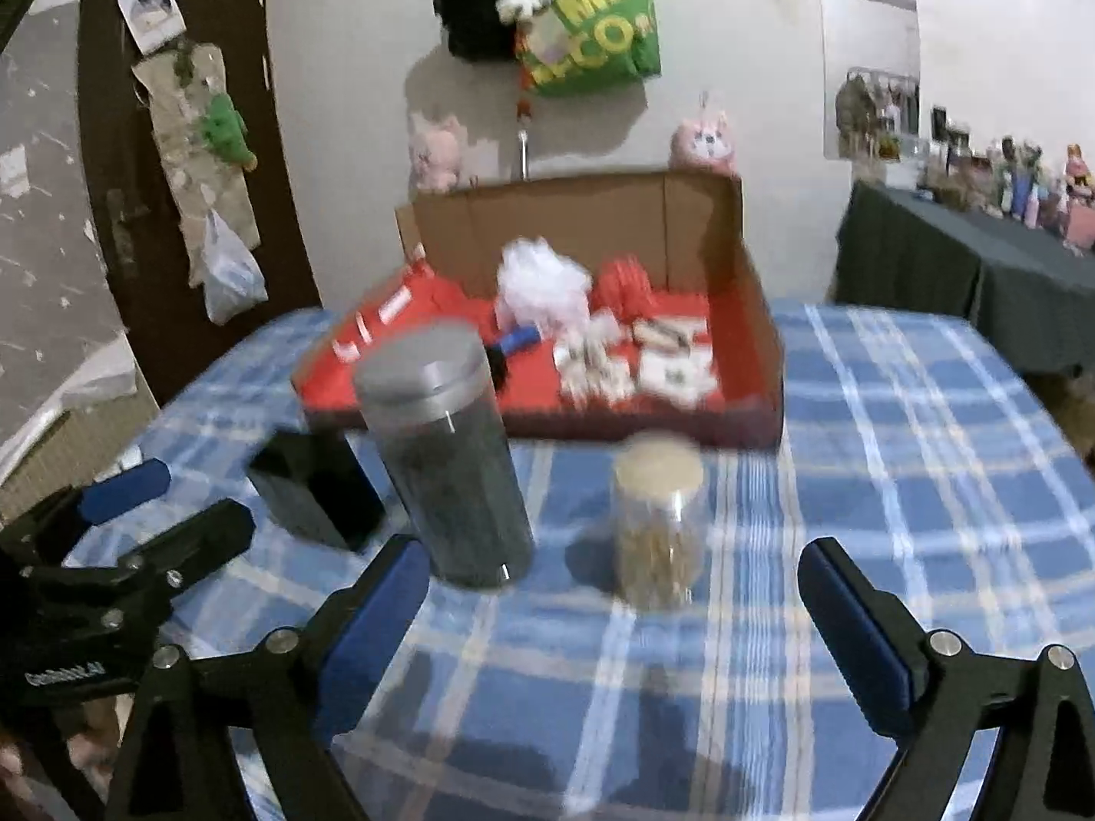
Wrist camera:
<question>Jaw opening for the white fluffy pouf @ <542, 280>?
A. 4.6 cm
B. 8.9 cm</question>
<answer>B. 8.9 cm</answer>
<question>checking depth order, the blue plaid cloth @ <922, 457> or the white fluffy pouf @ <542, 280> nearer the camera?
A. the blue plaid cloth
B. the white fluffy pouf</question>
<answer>A. the blue plaid cloth</answer>
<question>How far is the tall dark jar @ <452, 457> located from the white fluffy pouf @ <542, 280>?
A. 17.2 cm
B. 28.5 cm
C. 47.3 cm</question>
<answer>B. 28.5 cm</answer>
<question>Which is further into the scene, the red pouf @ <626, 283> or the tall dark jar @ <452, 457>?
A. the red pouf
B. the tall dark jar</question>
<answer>A. the red pouf</answer>
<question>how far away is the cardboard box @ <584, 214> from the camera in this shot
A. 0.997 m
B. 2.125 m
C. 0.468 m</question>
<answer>C. 0.468 m</answer>
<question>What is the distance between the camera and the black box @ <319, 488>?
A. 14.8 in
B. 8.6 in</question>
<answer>B. 8.6 in</answer>
